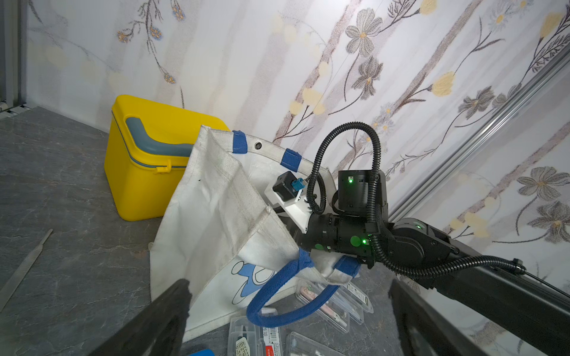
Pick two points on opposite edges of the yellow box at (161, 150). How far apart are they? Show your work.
Physical span ≈ 20.0 cm
Endpoints: (145, 218), (173, 106)
Span in the image = √((173 − 145)² + (218 − 106)²) = 115 px
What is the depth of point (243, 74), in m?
0.488
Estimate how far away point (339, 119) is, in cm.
61.1
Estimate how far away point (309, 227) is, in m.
0.283
